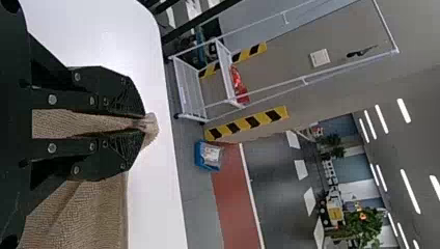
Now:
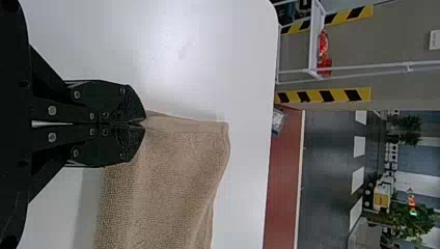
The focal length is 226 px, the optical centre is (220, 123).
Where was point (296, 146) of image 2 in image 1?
[242, 180]
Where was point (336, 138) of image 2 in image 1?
[278, 165]
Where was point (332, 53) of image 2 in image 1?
[245, 83]
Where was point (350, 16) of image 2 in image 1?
[251, 52]
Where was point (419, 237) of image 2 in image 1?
[376, 238]
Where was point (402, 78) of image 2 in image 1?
[304, 92]
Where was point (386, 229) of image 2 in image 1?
[350, 243]
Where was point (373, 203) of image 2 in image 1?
[330, 220]
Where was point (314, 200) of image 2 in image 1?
[277, 231]
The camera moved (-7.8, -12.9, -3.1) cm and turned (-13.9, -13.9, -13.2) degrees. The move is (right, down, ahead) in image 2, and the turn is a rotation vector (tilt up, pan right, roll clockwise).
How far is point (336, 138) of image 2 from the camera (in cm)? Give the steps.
Same point in image 1: (278, 165)
Lens distortion: small
Corrected for the turn = (278, 165) rotated by (13.9, 13.9, 13.2) degrees = (333, 131)
Parallax in y = 131 - 138 = -7 px, too small to triangulate
Depth ≈ 422.6 cm
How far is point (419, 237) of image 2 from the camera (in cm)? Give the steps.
Same point in image 1: (376, 238)
Lens distortion: small
Corrected for the turn = (376, 238) rotated by (13.9, 13.9, 13.2) degrees = (418, 231)
Parallax in y = 231 - 237 = -6 px, too small to triangulate
Depth ≈ 649.8 cm
